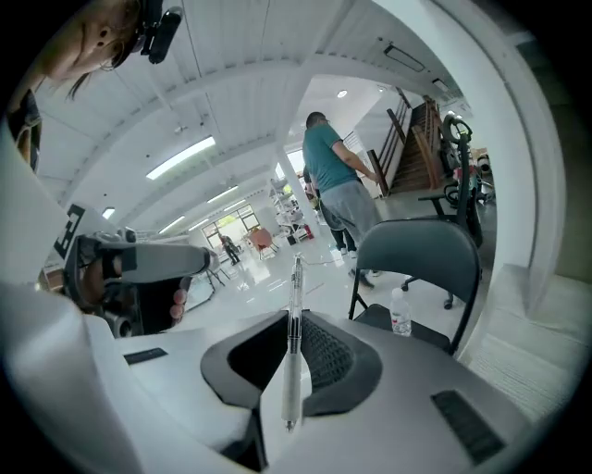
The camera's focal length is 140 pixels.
(1) the spot at (x=264, y=199) further from lens than the spot at (x=374, y=125)
Solution: Yep.
(2) the spot at (x=279, y=184) further from lens than the spot at (x=275, y=115)
Solution: Yep.
(3) the spot at (x=228, y=211) further from lens than the spot at (x=228, y=180)
Solution: Yep.
(4) How much distance separates the camera from the spot at (x=253, y=223)? I need it in metres. No need to be exact.
Solution: 4.8 meters.
